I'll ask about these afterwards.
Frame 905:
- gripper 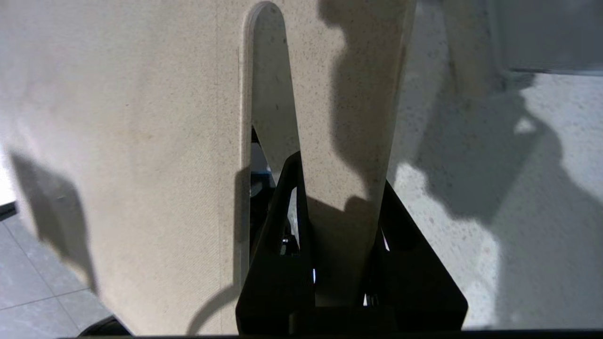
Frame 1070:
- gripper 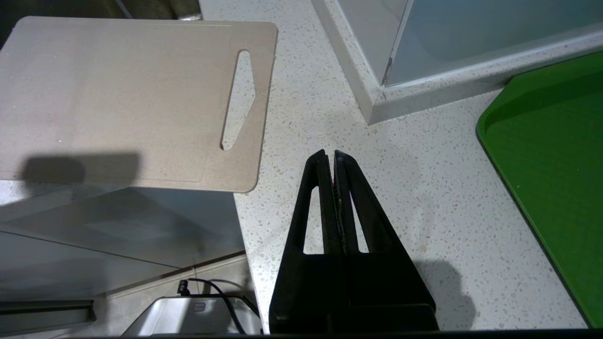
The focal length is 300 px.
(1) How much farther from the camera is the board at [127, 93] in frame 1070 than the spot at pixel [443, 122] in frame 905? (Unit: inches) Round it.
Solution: 5 inches.
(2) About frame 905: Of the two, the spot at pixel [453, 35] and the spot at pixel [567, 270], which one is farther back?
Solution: The spot at pixel [567, 270].
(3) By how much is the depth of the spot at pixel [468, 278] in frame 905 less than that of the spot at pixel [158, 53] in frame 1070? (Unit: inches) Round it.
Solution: 4 inches.
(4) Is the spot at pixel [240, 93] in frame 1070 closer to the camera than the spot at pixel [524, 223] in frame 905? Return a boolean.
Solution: False
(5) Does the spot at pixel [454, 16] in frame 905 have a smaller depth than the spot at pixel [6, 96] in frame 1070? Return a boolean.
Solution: True
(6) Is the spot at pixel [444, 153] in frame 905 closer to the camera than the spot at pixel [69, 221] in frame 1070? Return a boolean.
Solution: True
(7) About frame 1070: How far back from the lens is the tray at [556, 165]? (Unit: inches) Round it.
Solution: 13 inches.
